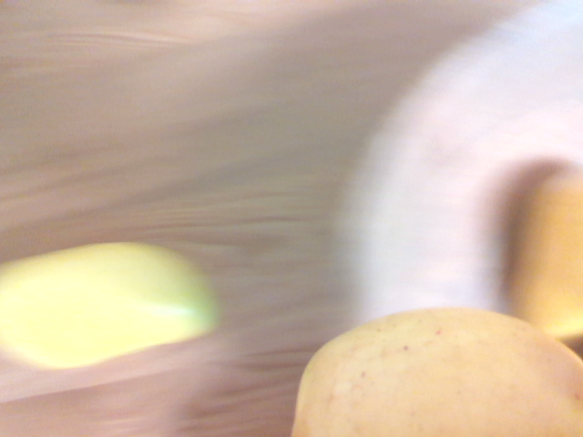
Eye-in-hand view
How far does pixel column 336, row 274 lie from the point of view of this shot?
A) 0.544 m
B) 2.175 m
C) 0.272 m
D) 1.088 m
C
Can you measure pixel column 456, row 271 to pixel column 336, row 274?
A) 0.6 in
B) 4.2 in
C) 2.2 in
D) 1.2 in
C
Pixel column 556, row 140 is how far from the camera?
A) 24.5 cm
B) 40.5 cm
A
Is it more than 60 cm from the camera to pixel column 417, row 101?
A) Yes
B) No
B
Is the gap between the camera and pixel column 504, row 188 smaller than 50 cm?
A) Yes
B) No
A
